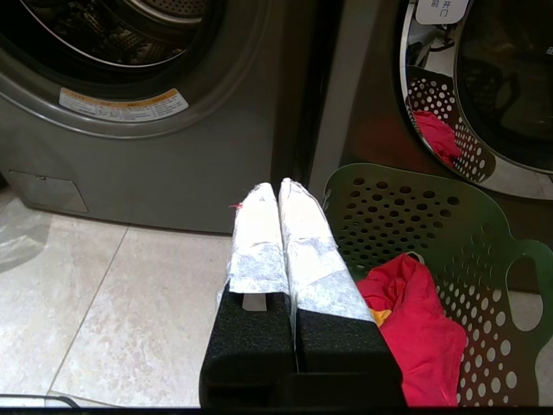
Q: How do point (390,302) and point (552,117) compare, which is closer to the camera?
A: point (552,117)
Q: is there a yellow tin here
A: nope
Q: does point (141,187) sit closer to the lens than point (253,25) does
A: nope
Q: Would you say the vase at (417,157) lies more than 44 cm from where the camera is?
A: I can't spot any vase.
